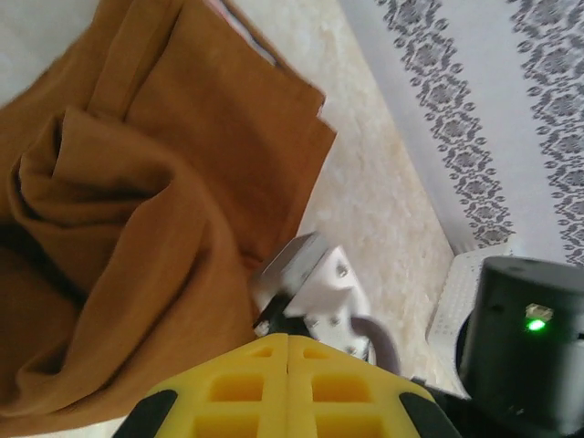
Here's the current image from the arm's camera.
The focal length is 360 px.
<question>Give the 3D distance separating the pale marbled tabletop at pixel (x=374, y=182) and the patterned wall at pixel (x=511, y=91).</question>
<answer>~20.5cm.</answer>
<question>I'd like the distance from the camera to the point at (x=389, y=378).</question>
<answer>~6.9cm.</answer>
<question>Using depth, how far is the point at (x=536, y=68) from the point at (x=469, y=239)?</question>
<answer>~34.1cm.</answer>
